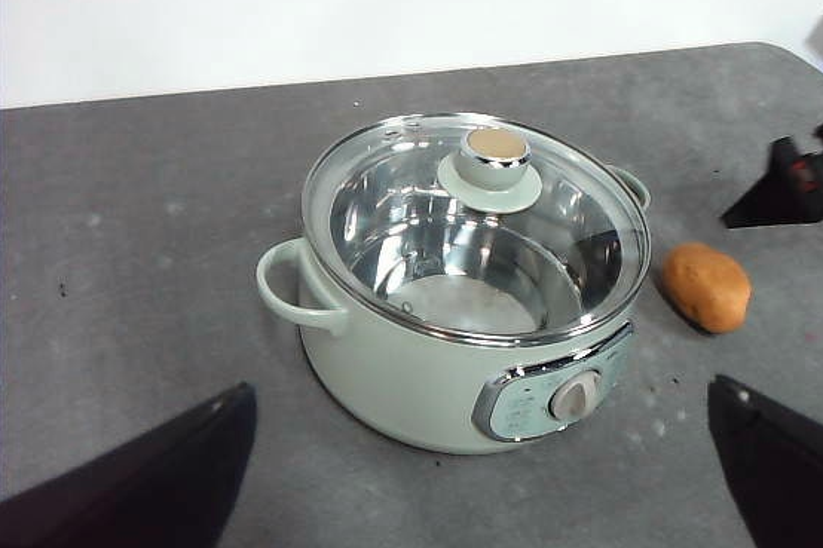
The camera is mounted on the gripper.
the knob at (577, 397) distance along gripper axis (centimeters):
25.3
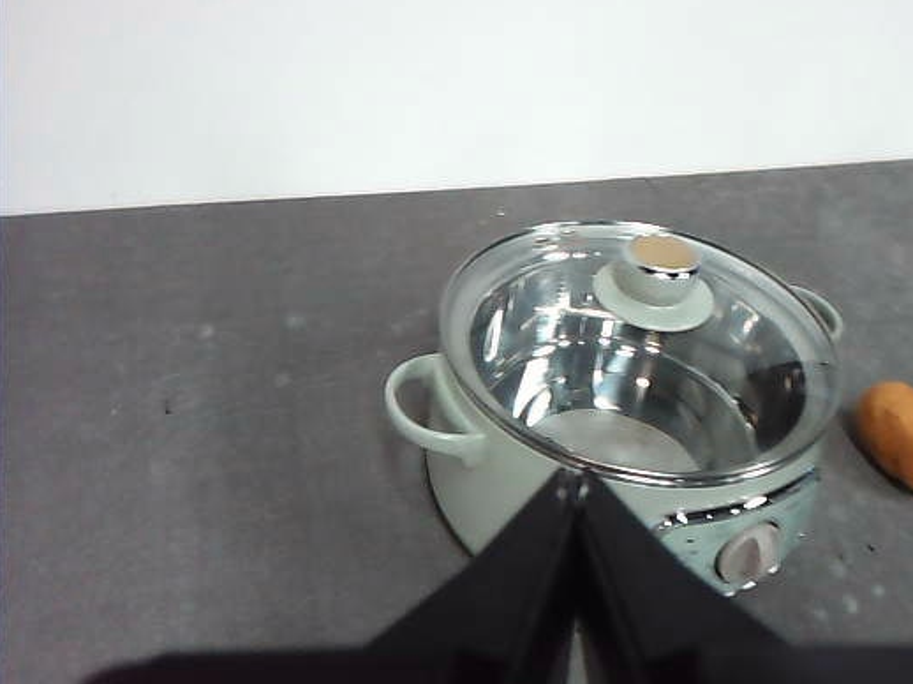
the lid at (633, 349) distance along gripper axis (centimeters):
42.0
